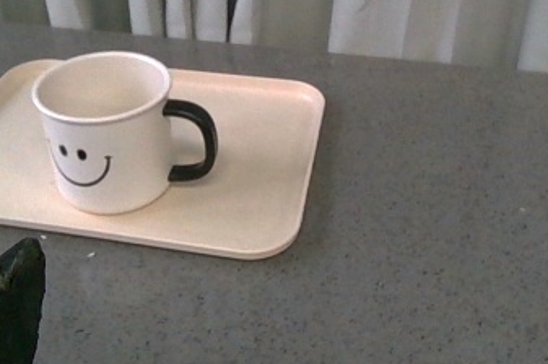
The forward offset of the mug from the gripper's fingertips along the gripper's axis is 280 mm.
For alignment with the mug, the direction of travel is left.
